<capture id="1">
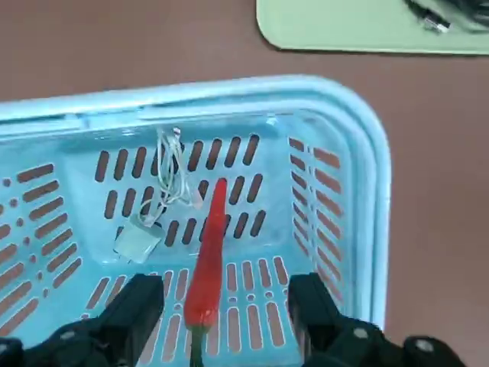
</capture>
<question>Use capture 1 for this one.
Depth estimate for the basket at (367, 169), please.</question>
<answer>0.179 m</answer>
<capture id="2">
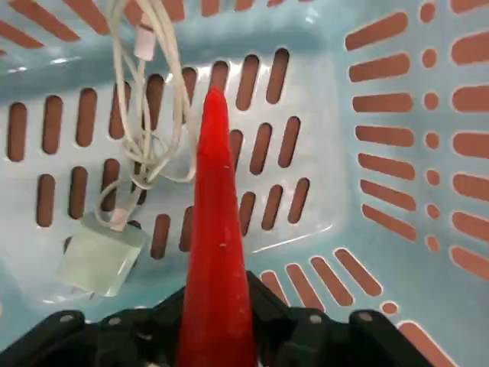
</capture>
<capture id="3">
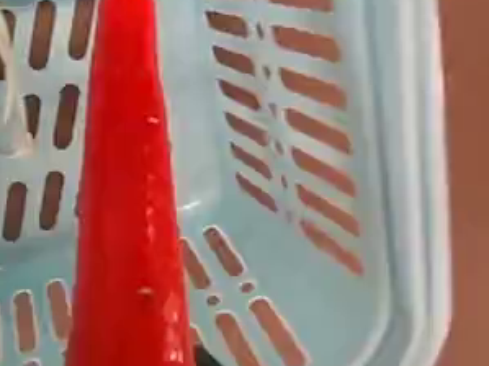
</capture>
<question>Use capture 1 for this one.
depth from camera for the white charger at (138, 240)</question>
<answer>0.343 m</answer>
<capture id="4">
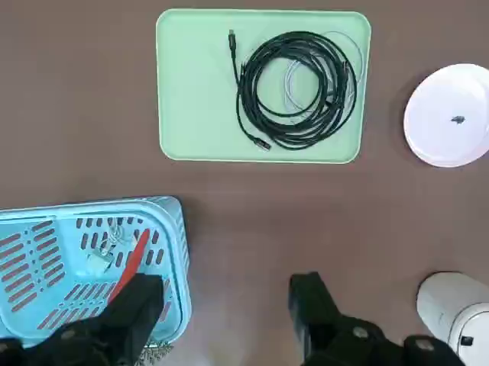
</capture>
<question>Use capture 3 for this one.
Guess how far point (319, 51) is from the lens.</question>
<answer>0.246 m</answer>
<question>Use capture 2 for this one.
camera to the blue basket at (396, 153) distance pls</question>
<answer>0.170 m</answer>
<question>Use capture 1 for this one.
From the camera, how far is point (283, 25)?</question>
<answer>0.312 m</answer>
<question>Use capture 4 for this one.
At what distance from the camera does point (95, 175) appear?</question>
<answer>0.583 m</answer>
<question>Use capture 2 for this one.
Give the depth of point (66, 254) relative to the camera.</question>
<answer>0.188 m</answer>
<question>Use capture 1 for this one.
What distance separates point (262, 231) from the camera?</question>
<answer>0.379 m</answer>
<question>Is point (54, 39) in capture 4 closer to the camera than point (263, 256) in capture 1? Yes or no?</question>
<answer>no</answer>
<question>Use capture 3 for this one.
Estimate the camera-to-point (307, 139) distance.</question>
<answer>0.280 m</answer>
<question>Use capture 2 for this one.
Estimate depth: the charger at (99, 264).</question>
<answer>0.190 m</answer>
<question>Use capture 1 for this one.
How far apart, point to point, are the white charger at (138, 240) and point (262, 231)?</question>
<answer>0.151 m</answer>
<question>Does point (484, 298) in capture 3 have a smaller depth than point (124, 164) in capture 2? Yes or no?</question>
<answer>no</answer>
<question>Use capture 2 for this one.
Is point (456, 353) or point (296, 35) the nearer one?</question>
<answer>point (456, 353)</answer>
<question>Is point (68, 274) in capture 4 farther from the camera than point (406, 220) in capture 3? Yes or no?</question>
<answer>yes</answer>
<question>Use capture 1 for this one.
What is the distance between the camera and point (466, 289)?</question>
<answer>0.427 m</answer>
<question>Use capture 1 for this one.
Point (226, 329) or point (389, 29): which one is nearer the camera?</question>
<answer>point (226, 329)</answer>
